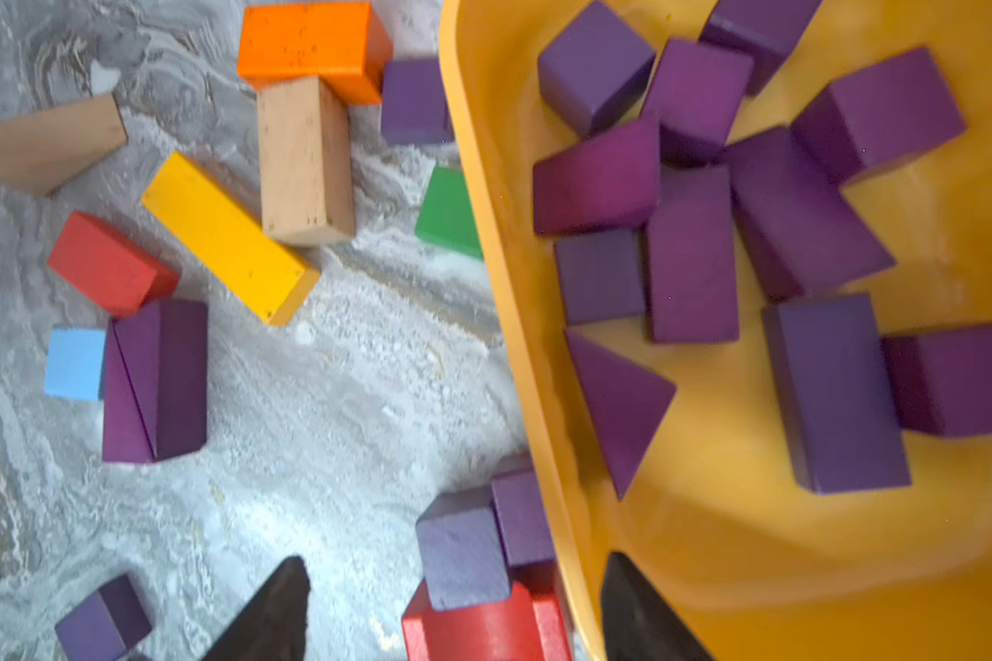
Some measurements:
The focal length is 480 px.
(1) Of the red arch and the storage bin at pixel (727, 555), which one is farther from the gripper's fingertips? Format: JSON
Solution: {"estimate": "storage bin"}
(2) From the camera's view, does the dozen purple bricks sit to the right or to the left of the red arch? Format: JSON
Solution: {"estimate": "right"}
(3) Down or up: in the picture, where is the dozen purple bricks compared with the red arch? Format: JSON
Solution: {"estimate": "up"}
